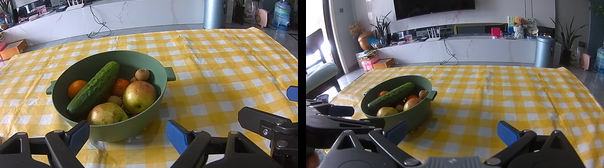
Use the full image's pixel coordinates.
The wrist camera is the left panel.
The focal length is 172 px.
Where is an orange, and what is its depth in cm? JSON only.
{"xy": [76, 87], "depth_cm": 30.3}
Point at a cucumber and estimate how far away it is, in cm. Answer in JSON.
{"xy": [93, 89], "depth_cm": 28.2}
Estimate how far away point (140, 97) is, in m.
0.279
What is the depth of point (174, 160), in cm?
23.9
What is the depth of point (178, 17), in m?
1.706
